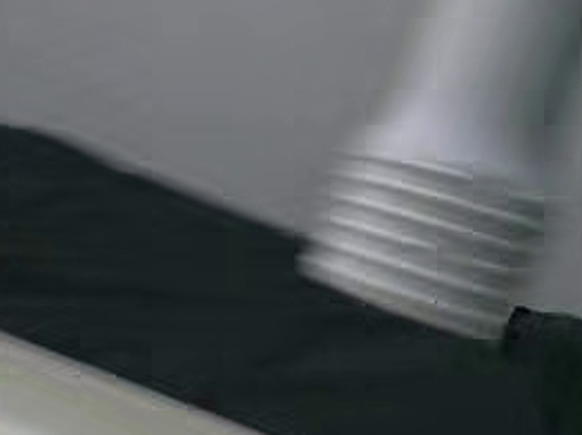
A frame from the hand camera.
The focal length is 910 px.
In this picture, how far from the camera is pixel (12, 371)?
Close to 11.6 in.
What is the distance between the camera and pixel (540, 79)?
Roughly 9.3 in.
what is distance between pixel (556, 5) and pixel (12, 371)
About 7.8 in.
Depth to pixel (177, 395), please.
About 13.3 in from the camera.
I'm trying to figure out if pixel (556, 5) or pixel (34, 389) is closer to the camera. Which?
Pixel (556, 5) sits closer.
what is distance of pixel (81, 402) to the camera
About 11.3 in from the camera.
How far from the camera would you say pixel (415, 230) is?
Looks like 9.0 in.
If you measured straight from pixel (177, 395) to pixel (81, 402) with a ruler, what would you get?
I'd say 2.2 in.
